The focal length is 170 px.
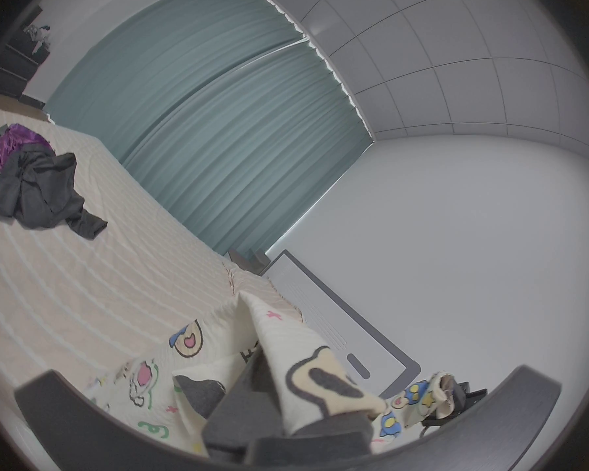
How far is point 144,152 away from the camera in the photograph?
1.114 m

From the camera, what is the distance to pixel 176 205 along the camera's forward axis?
1400 millimetres

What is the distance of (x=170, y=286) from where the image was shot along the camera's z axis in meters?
0.558

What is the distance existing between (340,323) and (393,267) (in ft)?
1.427

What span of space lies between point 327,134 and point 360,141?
58.8cm

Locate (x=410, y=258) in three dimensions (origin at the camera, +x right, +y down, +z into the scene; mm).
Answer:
(661, 131, 859)

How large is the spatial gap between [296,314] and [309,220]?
1112 millimetres

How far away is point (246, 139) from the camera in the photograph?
1515mm

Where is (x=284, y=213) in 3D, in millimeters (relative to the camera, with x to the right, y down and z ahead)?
(-119, -251, 1955)

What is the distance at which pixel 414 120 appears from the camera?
4.939 ft

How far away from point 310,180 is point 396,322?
1695 millimetres

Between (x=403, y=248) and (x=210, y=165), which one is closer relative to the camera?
(x=403, y=248)

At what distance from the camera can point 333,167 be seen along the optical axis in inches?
80.52

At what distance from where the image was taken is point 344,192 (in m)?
1.806

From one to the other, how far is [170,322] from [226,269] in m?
0.833

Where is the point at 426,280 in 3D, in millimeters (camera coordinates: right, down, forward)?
(668, 225, 716)

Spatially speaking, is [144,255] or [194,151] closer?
[144,255]

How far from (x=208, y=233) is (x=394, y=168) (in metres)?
2.018

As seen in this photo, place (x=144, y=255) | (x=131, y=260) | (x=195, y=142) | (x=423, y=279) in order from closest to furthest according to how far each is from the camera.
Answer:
(x=131, y=260), (x=144, y=255), (x=423, y=279), (x=195, y=142)

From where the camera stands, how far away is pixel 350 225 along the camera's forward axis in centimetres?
138.6

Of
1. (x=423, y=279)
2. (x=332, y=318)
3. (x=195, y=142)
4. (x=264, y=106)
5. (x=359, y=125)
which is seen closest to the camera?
(x=423, y=279)

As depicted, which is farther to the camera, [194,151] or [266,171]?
[266,171]

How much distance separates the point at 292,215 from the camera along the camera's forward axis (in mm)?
2004
